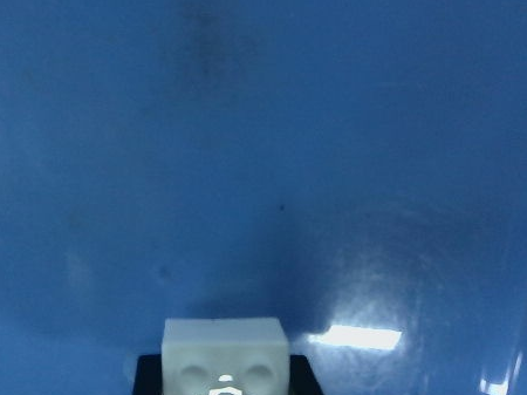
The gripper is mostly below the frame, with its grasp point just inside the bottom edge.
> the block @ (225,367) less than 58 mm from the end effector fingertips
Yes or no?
yes
